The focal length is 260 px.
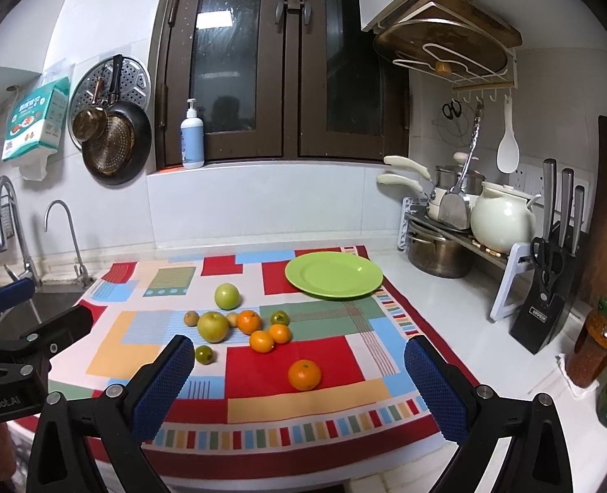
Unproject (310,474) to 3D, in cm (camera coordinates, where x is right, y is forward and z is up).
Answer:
(0.8, 17.8, -22.5)

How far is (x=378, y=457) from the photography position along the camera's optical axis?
0.628ft

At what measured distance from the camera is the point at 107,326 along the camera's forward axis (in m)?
0.363

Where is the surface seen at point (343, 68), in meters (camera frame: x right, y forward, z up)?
(0.121, 0.617, 0.529)

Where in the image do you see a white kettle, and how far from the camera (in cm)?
[499,218], 37.8 cm

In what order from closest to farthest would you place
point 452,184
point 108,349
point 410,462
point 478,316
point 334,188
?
point 410,462
point 108,349
point 478,316
point 452,184
point 334,188

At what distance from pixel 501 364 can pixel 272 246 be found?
59.5cm

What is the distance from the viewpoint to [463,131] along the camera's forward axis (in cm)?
55.2

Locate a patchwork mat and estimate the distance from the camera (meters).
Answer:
(304, 398), 0.276 meters

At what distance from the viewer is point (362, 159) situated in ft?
2.380

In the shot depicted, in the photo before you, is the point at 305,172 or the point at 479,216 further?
the point at 305,172

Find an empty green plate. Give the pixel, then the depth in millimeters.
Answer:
[333, 275], 583 millimeters

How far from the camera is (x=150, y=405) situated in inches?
2.43

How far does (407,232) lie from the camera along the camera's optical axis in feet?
2.347

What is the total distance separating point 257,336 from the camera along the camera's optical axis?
34.9 cm

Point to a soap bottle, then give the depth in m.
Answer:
(191, 137), 0.555 m

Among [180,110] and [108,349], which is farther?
[180,110]

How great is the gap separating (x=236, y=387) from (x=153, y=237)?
1.675 feet

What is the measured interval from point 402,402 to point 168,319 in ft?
1.338

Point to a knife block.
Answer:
[544,306]

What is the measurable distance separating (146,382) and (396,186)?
751 millimetres

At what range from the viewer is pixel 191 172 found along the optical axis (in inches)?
22.95
